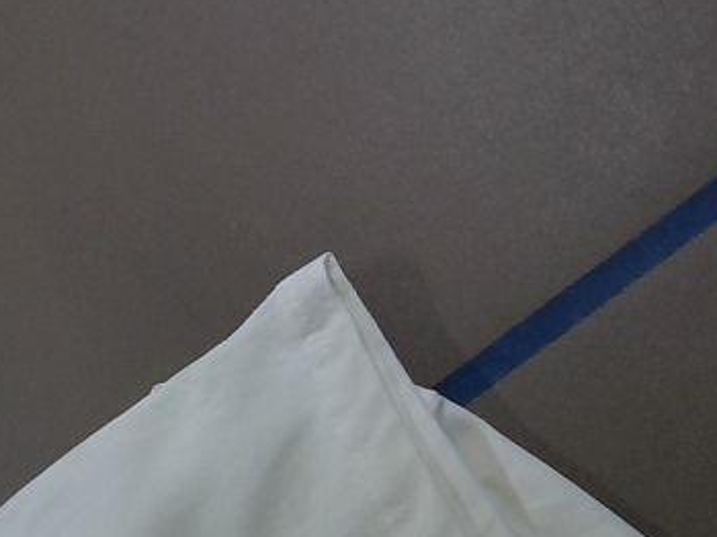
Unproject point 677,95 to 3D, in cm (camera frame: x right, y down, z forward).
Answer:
(8.8, -4.7, 26.7)

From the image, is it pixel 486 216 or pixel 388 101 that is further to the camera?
pixel 388 101

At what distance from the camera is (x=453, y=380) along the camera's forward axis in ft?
0.877

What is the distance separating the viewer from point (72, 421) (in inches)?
12.30

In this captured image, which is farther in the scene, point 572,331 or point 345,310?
point 345,310

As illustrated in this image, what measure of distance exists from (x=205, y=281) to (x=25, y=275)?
7.5cm

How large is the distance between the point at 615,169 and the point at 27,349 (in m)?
0.204

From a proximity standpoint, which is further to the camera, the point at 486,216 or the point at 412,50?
the point at 412,50

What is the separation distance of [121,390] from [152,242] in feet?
0.165

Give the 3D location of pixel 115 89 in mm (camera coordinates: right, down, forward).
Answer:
(-86, -63, 341)

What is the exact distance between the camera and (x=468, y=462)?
259mm

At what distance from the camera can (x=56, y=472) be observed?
30.9 cm

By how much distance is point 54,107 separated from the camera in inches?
13.76

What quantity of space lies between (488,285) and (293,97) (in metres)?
0.093

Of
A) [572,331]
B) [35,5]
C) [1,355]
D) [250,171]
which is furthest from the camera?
[35,5]

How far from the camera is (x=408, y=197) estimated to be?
0.285 meters

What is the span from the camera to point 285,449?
278 millimetres

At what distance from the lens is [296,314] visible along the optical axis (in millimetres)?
289

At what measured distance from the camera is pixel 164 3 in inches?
13.48

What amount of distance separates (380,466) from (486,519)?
0.110 ft

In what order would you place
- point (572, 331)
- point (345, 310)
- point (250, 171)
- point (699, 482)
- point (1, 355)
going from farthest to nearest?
point (1, 355) → point (250, 171) → point (345, 310) → point (572, 331) → point (699, 482)

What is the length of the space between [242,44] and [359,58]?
0.147 feet

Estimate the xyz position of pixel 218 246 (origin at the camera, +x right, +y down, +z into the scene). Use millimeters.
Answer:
(-45, -7, 308)
